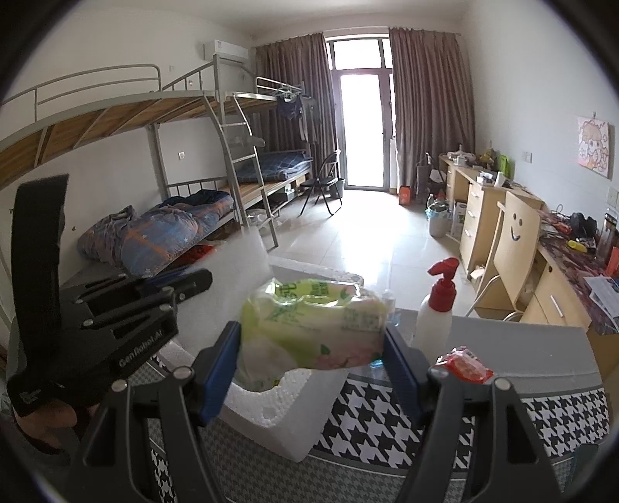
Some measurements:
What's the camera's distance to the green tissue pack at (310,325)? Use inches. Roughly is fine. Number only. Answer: 4
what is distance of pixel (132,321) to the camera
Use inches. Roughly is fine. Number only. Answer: 4
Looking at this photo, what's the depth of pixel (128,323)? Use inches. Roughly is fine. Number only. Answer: 4
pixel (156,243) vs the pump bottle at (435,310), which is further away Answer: pixel (156,243)
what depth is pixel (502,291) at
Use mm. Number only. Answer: 1046
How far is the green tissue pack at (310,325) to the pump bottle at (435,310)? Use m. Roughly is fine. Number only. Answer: 0.16
